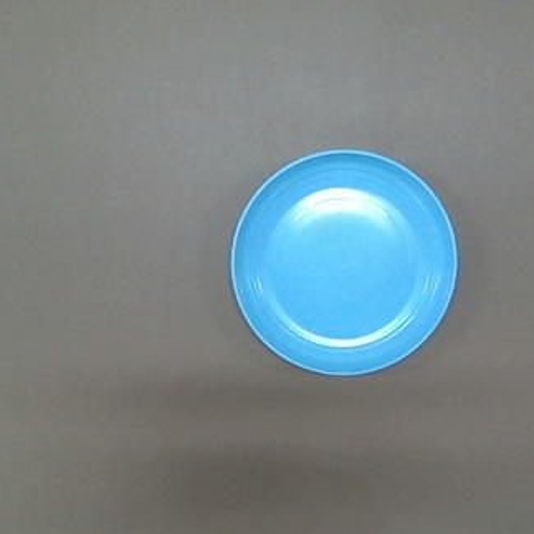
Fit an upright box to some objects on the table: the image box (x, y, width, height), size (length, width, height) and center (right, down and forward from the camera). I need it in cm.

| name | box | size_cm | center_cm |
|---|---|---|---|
| blue plate | [231, 150, 227, 225] | [19.3, 19.1, 2.1] | [6.8, -0.3, 57.5] |

